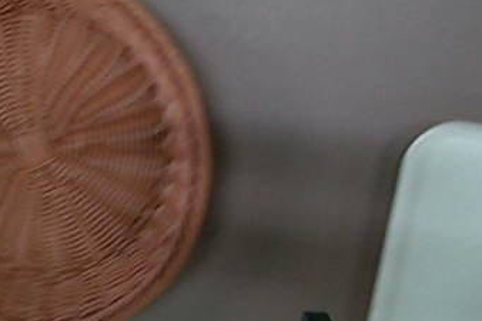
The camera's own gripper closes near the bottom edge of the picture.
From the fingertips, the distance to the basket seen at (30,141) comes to 12.4 inches.
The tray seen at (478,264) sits 16.0 inches from the camera.
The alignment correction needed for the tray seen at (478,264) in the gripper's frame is 9.1 inches to the right and 3.1 inches down.
